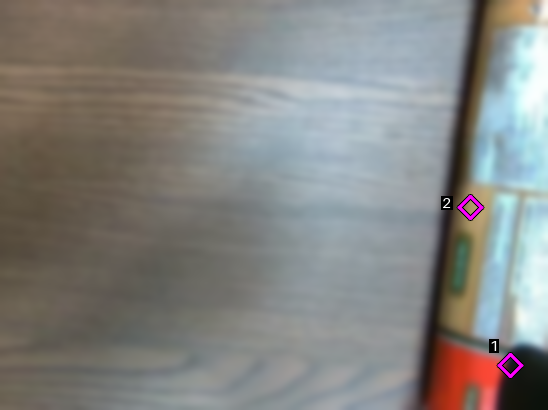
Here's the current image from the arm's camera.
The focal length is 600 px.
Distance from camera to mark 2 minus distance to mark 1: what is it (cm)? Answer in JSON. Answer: {"result_cm": 23.7}
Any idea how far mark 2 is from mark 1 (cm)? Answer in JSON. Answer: {"result_cm": 24.7}
